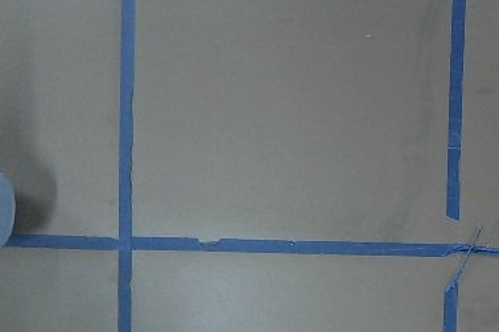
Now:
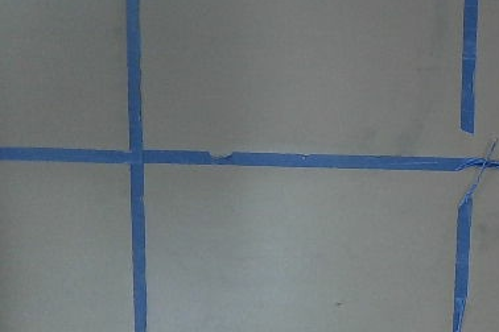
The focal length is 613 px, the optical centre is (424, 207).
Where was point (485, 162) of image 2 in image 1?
[470, 248]
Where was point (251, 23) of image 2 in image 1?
[242, 113]
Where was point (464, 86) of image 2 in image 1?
[449, 174]
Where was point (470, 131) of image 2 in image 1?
[456, 217]
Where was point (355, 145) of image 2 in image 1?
[343, 232]
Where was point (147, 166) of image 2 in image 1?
[135, 253]
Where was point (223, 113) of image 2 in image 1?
[213, 201]
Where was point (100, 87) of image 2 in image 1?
[92, 175]
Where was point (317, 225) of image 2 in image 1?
[304, 311]
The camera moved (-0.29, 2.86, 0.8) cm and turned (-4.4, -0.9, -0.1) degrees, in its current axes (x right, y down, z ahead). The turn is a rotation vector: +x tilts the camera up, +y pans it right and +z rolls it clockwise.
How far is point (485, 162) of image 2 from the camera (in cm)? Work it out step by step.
Same point in image 1: (470, 248)
Lens distortion: small
Without the rotation = (470, 248) rotated by (4.4, 0.9, 0.1) degrees = (480, 201)
Disparity in y = 201 - 162 = 39 px
Pixels from centre = 201 - 207 = -6 px
Depth = (focal length * move down - pixels from centre * move ahead) / disparity = (613 * 2.86 - (-6) * 0.8) / 39 = (1753.18 - (-4.8)) / 39 = 1757.98 / 39 = 45.1 cm
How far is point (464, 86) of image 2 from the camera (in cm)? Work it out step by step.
Same point in image 1: (449, 174)
Lens distortion: small
Without the rotation = (449, 174) rotated by (4.4, 0.9, 0.1) degrees = (459, 127)
Disparity in y = 127 - 86 = 41 px
Pixels from centre = 127 - 207 = -80 px
Depth = (focal length * move down - pixels from centre * move ahead) / disparity = (613 * 2.86 - (-80) * 0.8) / 41 = (1753.18 - (-64)) / 41 = 1817.18 / 41 = 44.3 cm
